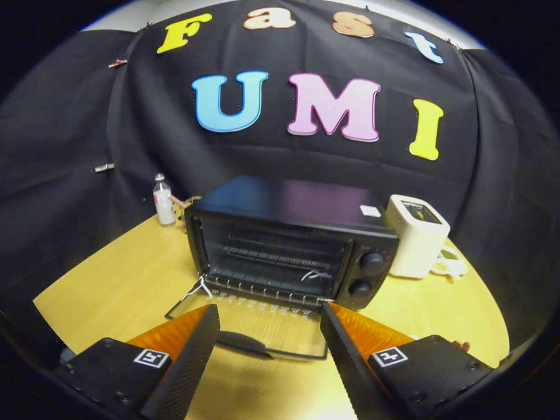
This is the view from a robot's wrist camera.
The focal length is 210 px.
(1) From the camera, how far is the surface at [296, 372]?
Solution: 20.2 cm
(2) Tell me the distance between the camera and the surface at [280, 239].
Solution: 45.0 cm
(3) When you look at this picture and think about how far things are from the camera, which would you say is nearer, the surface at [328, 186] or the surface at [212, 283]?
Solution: the surface at [212, 283]
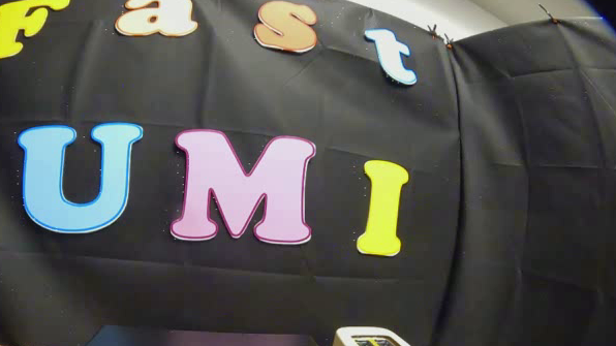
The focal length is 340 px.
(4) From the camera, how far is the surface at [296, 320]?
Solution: 81.9 cm
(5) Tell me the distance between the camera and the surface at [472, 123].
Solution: 118.5 cm
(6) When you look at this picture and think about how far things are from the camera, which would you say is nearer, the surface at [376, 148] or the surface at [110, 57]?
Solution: the surface at [110, 57]
